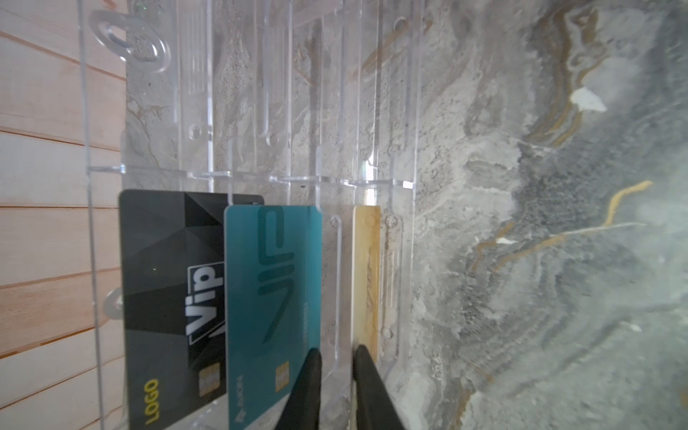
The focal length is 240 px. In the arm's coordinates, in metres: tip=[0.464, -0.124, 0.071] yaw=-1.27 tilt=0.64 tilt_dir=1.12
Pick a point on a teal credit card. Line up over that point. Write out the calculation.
Teal credit card: pixel (273, 236)
Spot straight below the gripper: (377, 312)
Error right in the picture ≈ -0.030 m
Error up in the picture ≈ 0.044 m
Picture right, in the arm's axes = (cos(yaw), sin(yaw)) = (cos(-1.27), sin(-1.27)) = (0.296, -0.955)
Picture up, in the arm's axes = (-sin(yaw), cos(yaw)) = (0.955, 0.296)
Move = error right · picture right + error up · picture up = -0.030 · (0.296, -0.955) + 0.044 · (0.955, 0.296) = (0.033, 0.042) m
Goal = tip + move = (0.464, -0.124) + (0.033, 0.042) = (0.497, -0.082) m
Distance to move = √(0.033² + 0.042²) = 0.053 m
Lined up already (within 0.02 m)? 0.053 ≥ 0.02, so no
